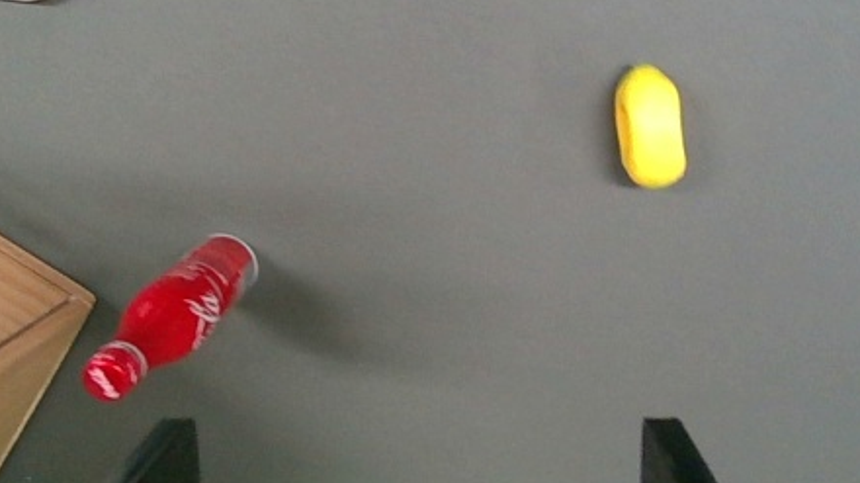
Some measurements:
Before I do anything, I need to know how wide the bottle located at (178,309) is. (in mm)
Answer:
roughly 52mm
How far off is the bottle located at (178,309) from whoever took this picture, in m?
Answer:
Maybe 0.479m.
